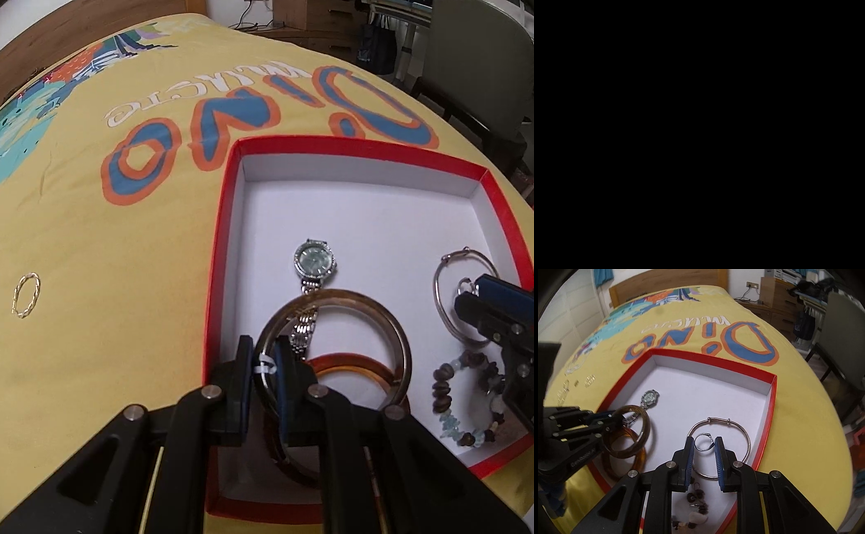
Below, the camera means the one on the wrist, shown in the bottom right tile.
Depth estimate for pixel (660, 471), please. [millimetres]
68 mm.
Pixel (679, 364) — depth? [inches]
7.4 in.
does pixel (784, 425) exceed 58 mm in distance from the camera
Yes.
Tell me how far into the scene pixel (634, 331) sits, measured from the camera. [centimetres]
33.7 cm.
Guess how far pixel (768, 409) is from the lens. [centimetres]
12.3 cm.
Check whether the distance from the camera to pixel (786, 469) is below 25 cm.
Yes.
